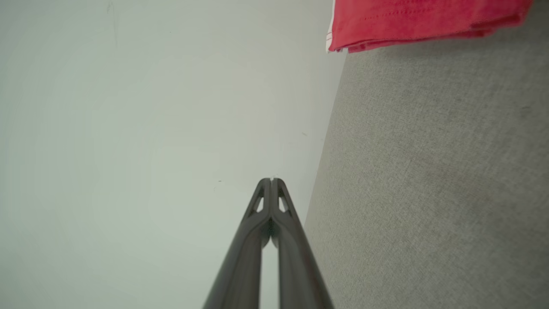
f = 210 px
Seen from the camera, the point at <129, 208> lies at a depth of 357 millimetres.
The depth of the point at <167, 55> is 311 millimetres.
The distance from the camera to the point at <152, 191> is 352 millimetres.
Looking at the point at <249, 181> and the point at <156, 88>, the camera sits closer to the point at <156, 88>.
